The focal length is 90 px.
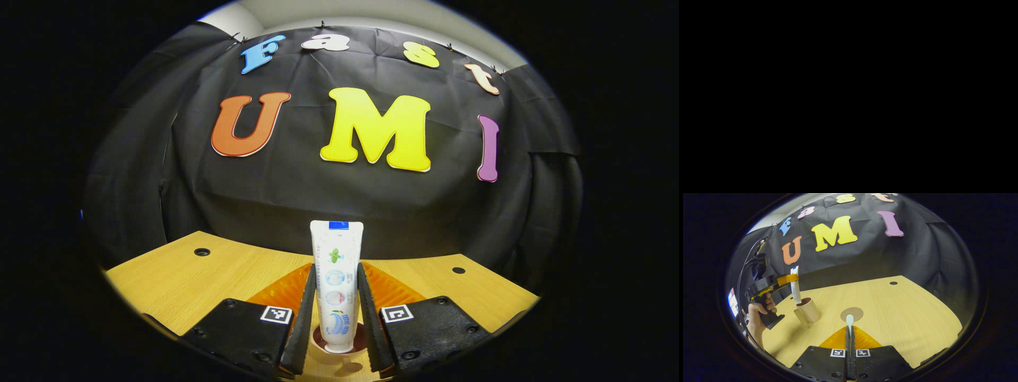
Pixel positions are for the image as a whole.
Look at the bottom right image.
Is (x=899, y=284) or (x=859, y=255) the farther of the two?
(x=859, y=255)

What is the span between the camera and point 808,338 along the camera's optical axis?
0.217 metres

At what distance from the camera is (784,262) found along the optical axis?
0.678 metres

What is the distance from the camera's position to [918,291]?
34.5cm

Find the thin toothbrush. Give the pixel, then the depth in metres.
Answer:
[849,320], 0.141 metres

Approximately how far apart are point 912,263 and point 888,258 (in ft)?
0.705

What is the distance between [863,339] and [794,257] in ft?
3.012

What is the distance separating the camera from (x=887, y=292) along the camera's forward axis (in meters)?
0.418

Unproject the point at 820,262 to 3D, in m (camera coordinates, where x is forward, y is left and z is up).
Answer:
(0.616, 0.254, 0.252)

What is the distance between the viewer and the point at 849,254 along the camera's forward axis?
55.4cm

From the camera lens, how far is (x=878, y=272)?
59.6 centimetres

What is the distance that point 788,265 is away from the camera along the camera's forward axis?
0.682 metres

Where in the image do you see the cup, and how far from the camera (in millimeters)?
(808,311), 272 millimeters

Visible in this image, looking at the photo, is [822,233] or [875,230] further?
[822,233]

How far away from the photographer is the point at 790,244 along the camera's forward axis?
0.589m

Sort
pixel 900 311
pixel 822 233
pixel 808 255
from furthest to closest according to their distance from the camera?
pixel 808 255
pixel 822 233
pixel 900 311

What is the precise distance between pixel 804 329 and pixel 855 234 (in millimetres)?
699

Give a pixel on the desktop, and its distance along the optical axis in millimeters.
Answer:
(892, 319), 240 millimeters

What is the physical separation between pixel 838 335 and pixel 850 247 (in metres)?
0.593

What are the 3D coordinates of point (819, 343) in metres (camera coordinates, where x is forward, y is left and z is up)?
(0.196, 0.098, -0.185)
